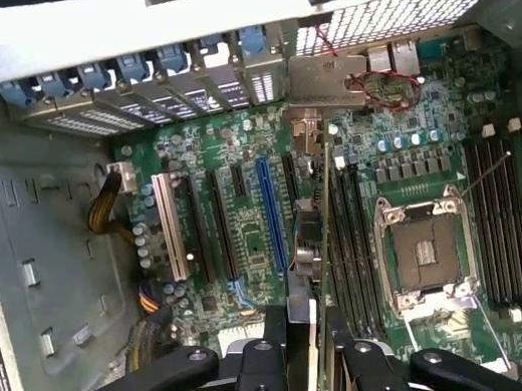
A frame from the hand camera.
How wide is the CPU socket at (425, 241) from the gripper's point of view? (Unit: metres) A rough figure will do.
Looks like 0.08 metres.
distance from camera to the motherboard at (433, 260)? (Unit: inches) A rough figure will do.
13 inches, roughly.
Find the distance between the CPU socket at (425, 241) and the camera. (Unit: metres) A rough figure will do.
It's roughly 0.32 metres from the lens.
